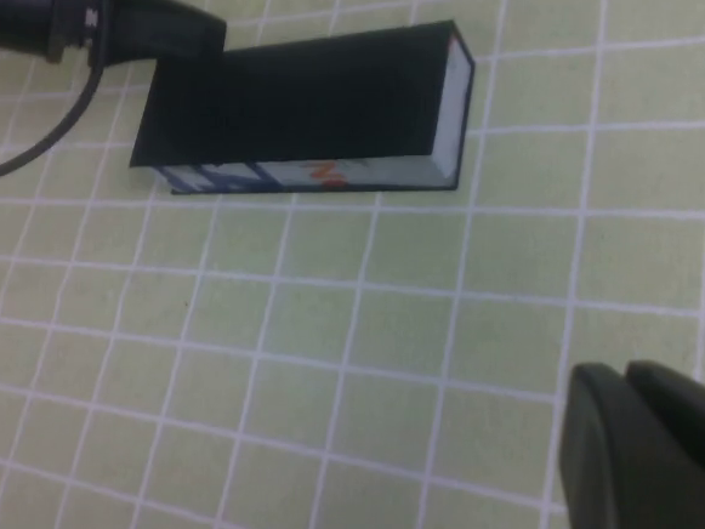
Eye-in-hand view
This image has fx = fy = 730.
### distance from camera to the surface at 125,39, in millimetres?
369 millimetres

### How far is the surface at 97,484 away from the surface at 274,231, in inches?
6.2 inches

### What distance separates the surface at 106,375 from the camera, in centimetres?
38.8 centimetres

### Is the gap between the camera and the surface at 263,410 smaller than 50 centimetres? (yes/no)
Yes

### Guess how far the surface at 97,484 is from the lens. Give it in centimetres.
36.7 centimetres

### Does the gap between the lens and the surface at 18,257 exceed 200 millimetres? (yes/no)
Yes

